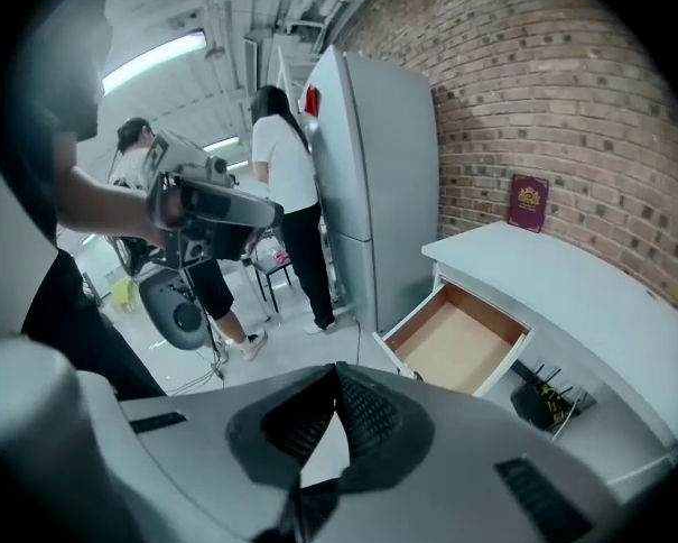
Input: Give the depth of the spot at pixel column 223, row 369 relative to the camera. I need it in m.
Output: 0.976 m.
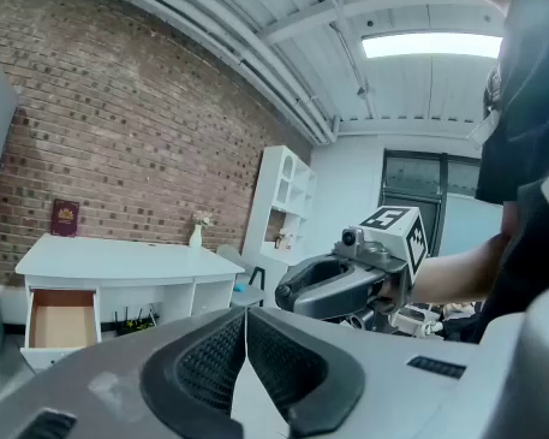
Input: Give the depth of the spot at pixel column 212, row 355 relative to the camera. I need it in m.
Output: 0.065 m.
